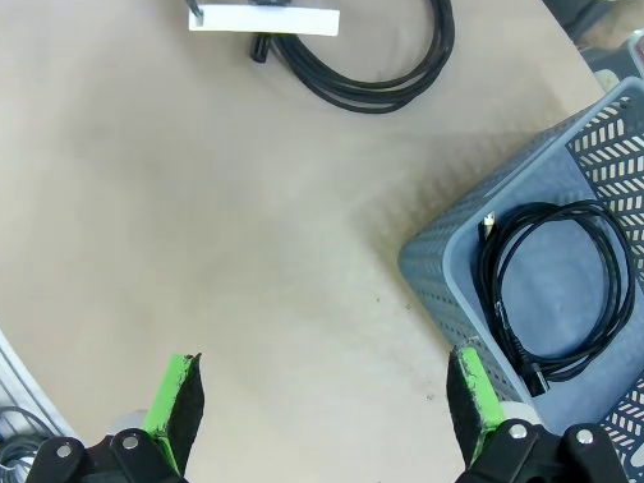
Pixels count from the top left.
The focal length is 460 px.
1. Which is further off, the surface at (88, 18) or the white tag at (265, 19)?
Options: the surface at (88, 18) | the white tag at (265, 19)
the surface at (88, 18)
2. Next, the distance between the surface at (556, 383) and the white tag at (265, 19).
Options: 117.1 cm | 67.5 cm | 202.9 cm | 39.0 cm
39.0 cm
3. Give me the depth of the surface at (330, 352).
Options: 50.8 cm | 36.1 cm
36.1 cm
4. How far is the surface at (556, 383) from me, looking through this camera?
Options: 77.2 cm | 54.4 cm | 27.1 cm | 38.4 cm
38.4 cm
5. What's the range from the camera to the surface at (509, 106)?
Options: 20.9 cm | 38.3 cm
38.3 cm
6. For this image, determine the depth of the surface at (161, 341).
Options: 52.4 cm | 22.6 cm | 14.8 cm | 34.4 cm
34.4 cm
